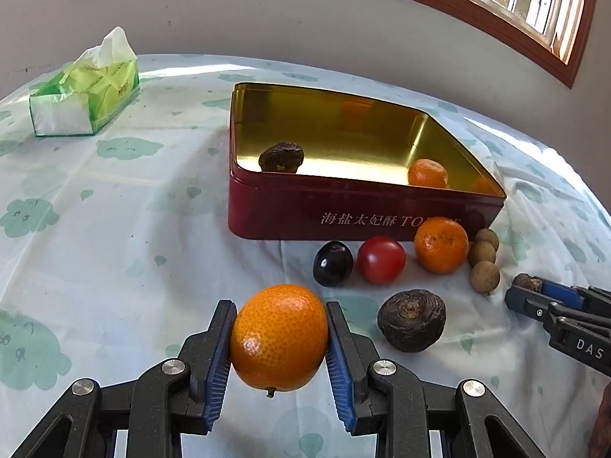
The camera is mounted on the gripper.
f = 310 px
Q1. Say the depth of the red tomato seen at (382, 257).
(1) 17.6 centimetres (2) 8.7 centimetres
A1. 1

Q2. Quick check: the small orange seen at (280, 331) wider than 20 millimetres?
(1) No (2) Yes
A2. 2

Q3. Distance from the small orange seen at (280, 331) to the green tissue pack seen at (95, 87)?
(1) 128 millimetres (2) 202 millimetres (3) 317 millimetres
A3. 3

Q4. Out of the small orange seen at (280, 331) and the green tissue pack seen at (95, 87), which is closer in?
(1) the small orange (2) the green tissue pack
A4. 1

